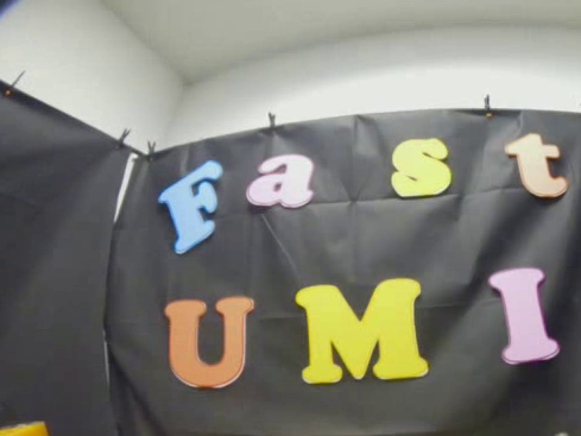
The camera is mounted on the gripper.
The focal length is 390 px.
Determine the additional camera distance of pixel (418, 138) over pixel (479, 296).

1.2 feet.

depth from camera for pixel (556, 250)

3.0 feet.

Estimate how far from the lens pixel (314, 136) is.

4.8 feet.

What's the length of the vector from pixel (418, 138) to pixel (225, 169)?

2.4 feet.

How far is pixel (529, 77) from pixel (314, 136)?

5.5 feet.

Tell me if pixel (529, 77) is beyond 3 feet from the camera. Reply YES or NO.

YES.

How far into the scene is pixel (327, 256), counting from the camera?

3.9 feet.

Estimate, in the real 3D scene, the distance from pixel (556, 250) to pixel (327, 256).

2.3 feet.

